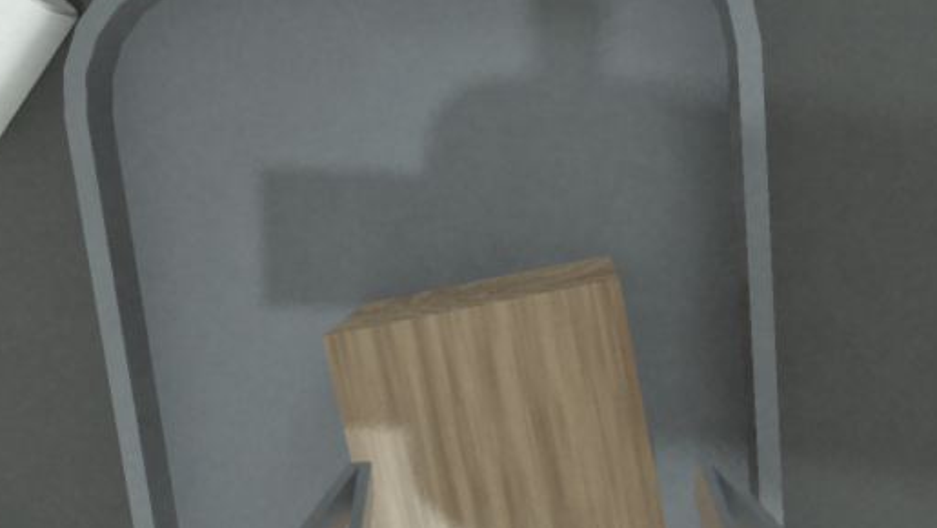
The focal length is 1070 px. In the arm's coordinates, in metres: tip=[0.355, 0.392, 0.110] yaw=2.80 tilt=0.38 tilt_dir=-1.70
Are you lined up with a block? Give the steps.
Block: at (501, 441)
Going straight down, the gripper lands at: (539, 420)
Gap right in the picture: about -0.007 m
Gap up in the picture: about -0.005 m
Picture right, in the arm's axes = (cos(yaw), sin(yaw)) = (cos(2.80), sin(2.80)) = (-0.942, 0.335)
Picture up, in the arm's axes = (-sin(yaw), cos(yaw)) = (-0.335, -0.942)
Move = gap right * picture right + gap up * picture up = -0.007 * (-0.942, 0.335) + (-0.005) * (-0.335, -0.942) = (0.008, 0.002) m
Goal = tip + move = (0.355, 0.392) + (0.008, 0.002) = (0.363, 0.394) m
Distance to move = sqrt(0.008^2 + 0.002^2) = 0.008 m
Lined up (within 0.02 m)? 0.008 < 0.02, so yes
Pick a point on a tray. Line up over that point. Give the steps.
Tray: at (410, 173)
Going straight down, the gripper lands at: (539, 420)
Gap right in the picture: about -0.029 m
Gap up in the picture: about 0.042 m
Picture right, in the arm's axes = (cos(yaw), sin(yaw)) = (cos(2.80), sin(2.80)) = (-0.942, 0.335)
Picture up, in the arm's axes = (-sin(yaw), cos(yaw)) = (-0.335, -0.942)
Move = gap right * picture right + gap up * picture up = -0.029 * (-0.942, 0.335) + 0.042 * (-0.335, -0.942) = (0.013, -0.049) m
Goal = tip + move = (0.355, 0.392) + (0.013, -0.049) = (0.368, 0.343) m
Distance to move = sqrt(0.013^2 + (-0.049)^2) = 0.051 m
Lined up before moving (within 0.02 m)? 0.051 >= 0.02, so no
